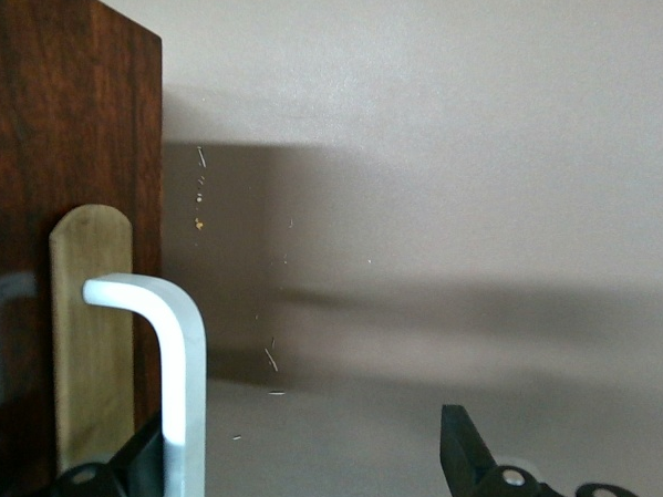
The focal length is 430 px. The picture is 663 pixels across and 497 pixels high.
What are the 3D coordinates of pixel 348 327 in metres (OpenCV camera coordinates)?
(0.011, 0.050, 0.273)

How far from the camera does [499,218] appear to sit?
24.5cm

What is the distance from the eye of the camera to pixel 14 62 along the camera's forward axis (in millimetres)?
115

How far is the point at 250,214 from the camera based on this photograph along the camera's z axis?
0.277 metres

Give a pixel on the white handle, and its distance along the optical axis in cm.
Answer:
(179,359), 12.1 cm

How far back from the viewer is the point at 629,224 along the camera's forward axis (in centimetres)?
23.0

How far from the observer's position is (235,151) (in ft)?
0.902

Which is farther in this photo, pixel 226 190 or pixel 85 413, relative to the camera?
pixel 226 190

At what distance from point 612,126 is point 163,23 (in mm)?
275

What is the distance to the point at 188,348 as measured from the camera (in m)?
0.122

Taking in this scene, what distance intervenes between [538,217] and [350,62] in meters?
0.141

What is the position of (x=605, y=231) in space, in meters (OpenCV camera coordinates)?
(0.153, -0.009, 0.233)

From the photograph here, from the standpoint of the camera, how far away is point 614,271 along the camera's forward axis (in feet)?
0.768

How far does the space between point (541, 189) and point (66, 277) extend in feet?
0.751

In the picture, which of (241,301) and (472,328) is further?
(241,301)

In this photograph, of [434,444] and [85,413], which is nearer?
[85,413]

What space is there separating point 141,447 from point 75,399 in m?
0.028

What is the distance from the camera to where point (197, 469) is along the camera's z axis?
0.131 metres
